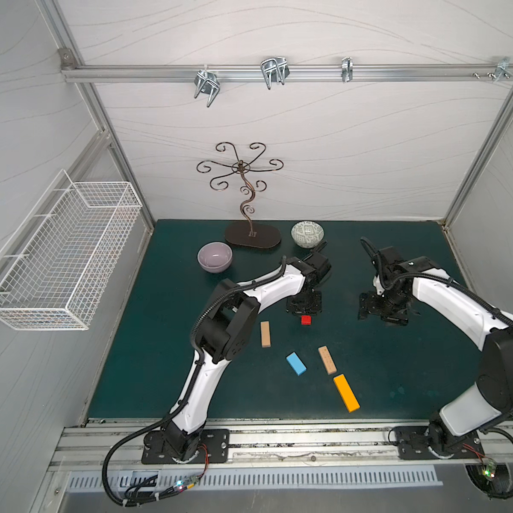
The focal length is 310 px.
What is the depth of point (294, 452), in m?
0.745
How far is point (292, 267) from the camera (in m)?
0.733
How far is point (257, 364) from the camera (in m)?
0.882
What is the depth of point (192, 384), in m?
0.611
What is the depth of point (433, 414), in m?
0.685
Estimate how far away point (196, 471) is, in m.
0.715
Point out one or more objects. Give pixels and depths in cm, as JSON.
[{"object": "right natural wood block", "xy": [330, 368], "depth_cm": 86.4}, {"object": "aluminium base rail", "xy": [263, 444], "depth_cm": 76.4}, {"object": "yellow block", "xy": [351, 404], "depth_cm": 80.8}, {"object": "brown metal jewelry stand", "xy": [264, 236], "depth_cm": 117.9}, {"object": "white vent strip", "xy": [211, 479], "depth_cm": 71.3}, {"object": "patterned white green bowl", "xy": [306, 234], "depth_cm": 118.9}]
